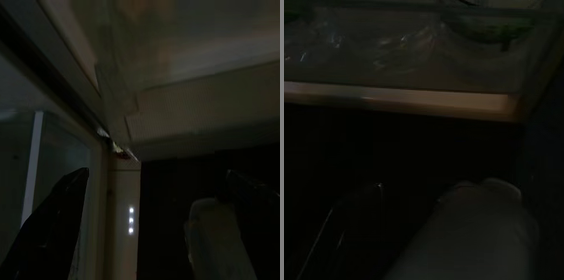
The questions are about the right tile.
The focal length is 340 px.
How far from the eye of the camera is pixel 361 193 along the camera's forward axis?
10.0cm

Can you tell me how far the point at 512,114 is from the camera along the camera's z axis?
408mm

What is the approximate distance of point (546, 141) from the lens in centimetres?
44.1

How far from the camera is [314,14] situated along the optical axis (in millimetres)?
219

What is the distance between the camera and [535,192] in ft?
1.387

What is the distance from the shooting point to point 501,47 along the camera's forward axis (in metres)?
0.224

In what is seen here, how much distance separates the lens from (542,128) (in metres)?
0.446

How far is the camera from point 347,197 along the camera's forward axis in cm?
9.6

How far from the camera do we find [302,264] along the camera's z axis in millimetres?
75
